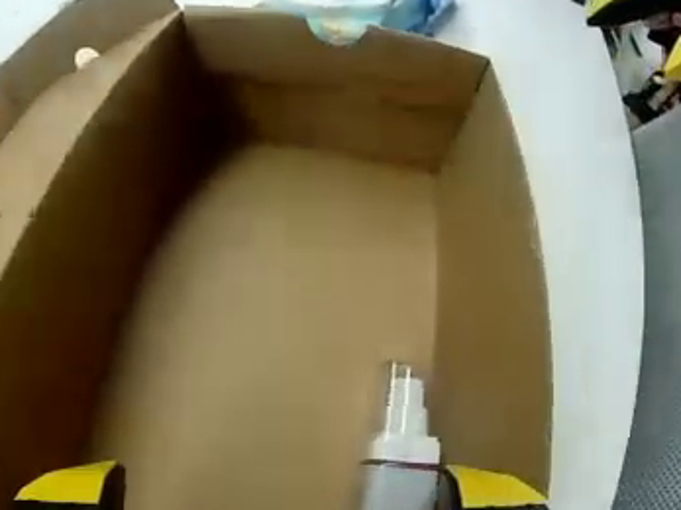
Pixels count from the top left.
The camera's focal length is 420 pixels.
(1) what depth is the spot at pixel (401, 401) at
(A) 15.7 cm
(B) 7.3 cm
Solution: A
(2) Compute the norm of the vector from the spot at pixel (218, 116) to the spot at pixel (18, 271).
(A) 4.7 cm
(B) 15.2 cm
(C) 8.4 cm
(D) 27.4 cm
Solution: B
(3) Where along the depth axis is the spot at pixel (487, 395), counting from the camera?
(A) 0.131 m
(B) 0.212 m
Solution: A
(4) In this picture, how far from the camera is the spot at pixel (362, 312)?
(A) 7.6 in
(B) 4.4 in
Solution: A
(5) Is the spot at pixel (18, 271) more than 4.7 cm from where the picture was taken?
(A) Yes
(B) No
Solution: A
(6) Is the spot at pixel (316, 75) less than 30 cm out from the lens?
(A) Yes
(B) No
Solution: A
